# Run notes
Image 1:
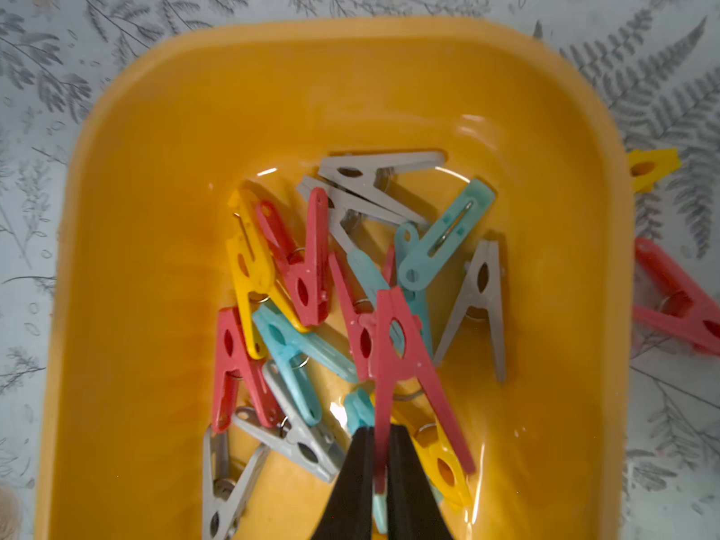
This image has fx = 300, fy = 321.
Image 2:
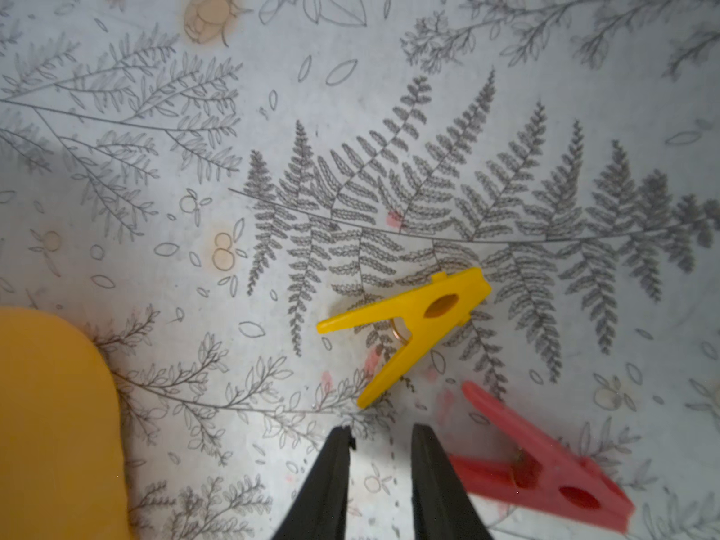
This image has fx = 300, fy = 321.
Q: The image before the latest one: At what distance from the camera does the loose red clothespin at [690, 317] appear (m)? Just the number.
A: 0.108
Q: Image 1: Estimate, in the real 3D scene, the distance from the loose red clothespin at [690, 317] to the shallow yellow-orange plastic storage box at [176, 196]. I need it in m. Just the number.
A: 0.214
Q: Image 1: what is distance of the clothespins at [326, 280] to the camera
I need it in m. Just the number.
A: 0.139
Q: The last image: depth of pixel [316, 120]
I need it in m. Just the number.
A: 0.110
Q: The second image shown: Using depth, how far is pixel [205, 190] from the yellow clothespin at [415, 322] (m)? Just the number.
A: 0.091
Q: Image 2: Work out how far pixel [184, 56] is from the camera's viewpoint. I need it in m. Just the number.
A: 0.120
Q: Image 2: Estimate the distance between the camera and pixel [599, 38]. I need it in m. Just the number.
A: 0.089
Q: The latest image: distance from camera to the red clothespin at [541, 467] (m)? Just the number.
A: 0.086
